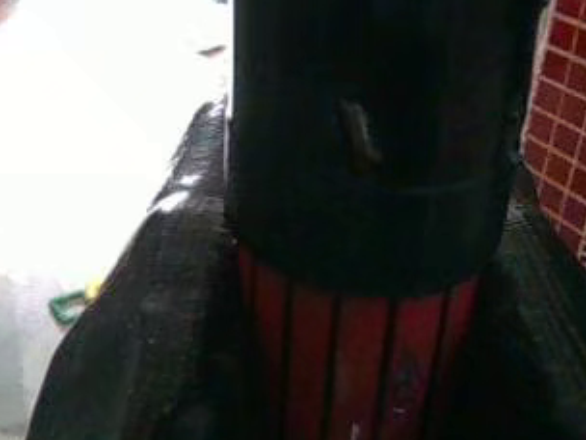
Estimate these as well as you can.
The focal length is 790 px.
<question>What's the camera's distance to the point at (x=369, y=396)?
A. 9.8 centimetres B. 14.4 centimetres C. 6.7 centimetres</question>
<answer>C</answer>
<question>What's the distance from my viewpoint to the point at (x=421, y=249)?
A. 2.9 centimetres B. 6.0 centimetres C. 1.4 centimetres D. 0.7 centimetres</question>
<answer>B</answer>
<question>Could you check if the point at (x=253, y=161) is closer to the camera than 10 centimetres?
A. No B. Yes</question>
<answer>B</answer>
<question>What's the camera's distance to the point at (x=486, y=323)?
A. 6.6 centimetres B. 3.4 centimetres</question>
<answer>A</answer>
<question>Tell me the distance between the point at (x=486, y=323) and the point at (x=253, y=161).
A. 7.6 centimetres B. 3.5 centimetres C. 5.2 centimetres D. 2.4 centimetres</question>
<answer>D</answer>
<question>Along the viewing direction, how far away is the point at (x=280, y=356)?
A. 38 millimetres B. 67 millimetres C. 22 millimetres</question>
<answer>B</answer>
